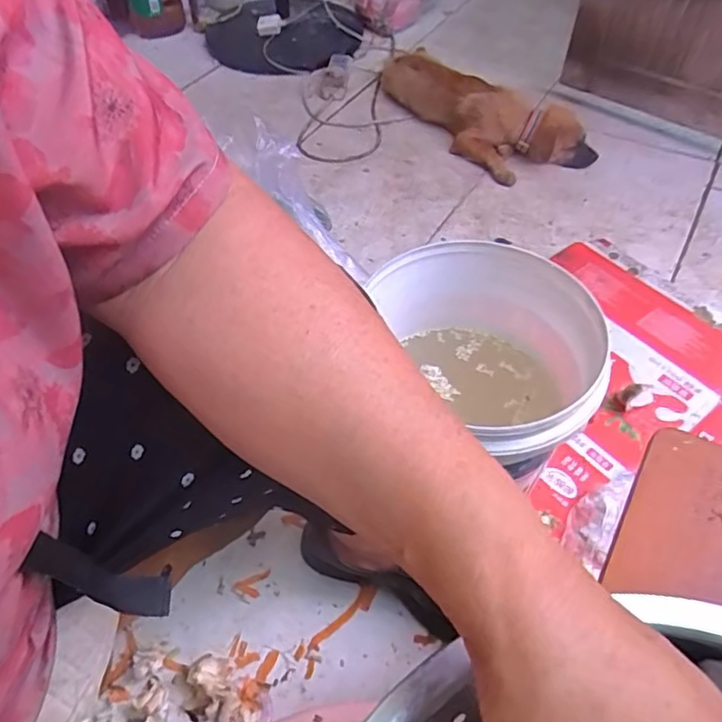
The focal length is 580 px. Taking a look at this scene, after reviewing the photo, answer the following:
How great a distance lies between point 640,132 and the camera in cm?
134.0

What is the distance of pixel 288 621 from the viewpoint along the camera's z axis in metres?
0.661

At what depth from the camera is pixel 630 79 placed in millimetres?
1320

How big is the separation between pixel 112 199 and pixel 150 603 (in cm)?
26.0

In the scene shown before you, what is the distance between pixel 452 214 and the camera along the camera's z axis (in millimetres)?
1144

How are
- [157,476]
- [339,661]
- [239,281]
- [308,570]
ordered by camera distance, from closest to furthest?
[239,281] → [157,476] → [339,661] → [308,570]

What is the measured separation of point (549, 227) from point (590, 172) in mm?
225

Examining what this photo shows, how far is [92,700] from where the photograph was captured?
457mm

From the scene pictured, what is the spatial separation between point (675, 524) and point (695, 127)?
3.700 ft

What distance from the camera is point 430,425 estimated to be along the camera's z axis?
209 millimetres

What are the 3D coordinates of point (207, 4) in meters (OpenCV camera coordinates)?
(-0.489, -1.131, 1.799)

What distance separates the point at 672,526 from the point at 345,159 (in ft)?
3.522

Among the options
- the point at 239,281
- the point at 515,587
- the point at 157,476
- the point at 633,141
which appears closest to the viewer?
the point at 515,587

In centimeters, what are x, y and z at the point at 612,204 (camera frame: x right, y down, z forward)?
(49.2, -30.6, 114.7)

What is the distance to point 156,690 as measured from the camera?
600 mm

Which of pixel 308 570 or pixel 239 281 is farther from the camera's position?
pixel 308 570

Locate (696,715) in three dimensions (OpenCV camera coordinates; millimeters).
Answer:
(100, 106, 177)

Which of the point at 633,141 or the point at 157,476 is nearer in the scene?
the point at 157,476

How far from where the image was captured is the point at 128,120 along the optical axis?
203 mm

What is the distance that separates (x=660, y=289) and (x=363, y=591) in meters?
0.720

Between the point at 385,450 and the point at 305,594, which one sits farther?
the point at 305,594

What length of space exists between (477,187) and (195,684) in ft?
3.295

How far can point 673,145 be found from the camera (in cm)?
128.4
